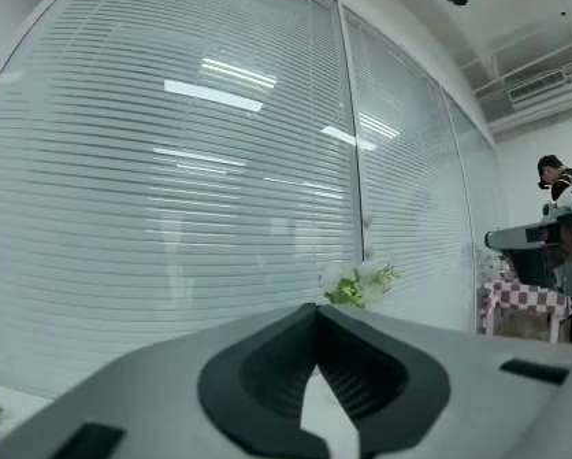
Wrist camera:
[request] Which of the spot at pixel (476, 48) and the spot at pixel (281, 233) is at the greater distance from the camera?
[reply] spot at pixel (476, 48)
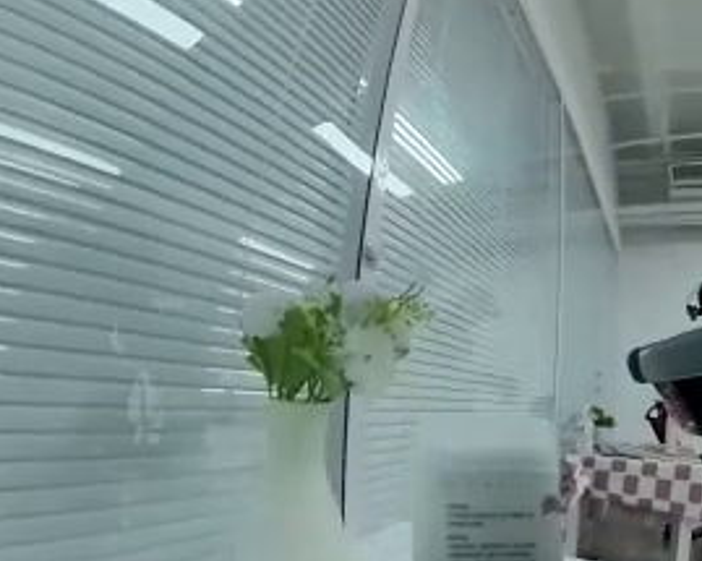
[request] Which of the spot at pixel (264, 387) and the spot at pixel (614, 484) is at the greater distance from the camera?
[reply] spot at pixel (614, 484)
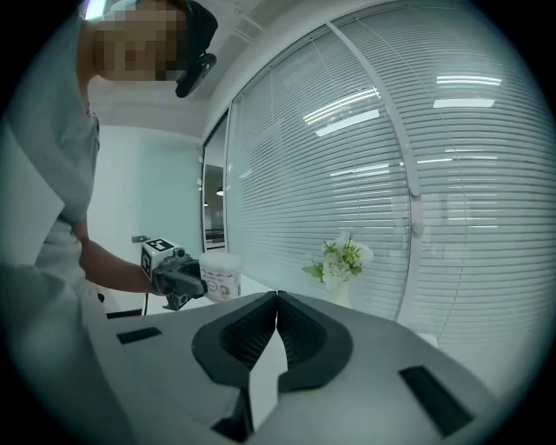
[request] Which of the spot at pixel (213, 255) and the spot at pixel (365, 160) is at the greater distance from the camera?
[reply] spot at pixel (365, 160)
